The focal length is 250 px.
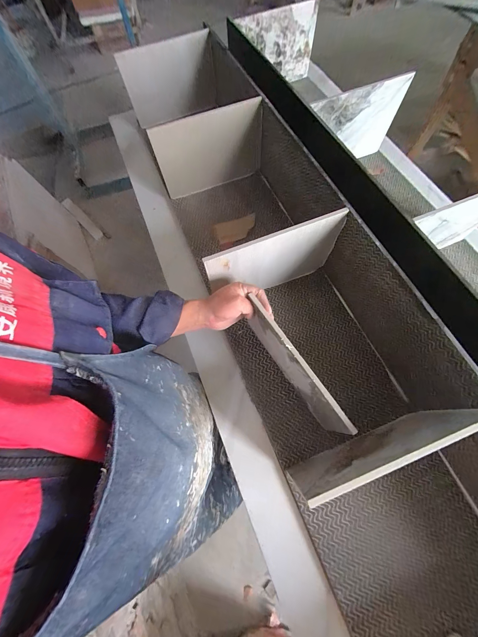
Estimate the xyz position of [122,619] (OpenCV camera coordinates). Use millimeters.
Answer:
(-339, 871, 713)

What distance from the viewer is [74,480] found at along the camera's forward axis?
18.4cm

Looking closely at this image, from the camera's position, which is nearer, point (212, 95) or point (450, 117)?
point (212, 95)

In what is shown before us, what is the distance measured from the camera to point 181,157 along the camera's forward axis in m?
0.687

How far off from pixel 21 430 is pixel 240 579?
1.400 m

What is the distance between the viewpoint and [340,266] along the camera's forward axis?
1.793 ft

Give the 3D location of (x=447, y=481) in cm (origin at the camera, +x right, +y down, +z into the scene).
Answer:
(38.4, 30.0, 45.2)

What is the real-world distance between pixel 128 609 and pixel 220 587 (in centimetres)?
49.0

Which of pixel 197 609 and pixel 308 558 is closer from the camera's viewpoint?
pixel 308 558

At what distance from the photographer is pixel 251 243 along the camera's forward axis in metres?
0.435

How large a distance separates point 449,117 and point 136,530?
5.746 feet

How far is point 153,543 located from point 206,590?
49.87 inches

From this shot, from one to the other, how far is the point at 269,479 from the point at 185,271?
0.540m

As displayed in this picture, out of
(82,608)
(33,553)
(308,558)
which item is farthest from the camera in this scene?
(308,558)

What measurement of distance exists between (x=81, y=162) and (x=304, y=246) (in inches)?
95.94

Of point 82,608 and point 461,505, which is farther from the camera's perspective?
point 461,505

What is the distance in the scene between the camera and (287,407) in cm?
51.6

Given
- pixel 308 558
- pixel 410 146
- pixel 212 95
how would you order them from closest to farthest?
pixel 308 558 → pixel 212 95 → pixel 410 146

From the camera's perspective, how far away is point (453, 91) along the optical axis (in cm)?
98.0

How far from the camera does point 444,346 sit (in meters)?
0.375

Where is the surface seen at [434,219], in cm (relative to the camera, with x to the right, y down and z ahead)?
(35.9, -18.3, 45.3)

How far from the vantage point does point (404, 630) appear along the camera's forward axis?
0.393 metres

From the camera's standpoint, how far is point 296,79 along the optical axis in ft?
3.121
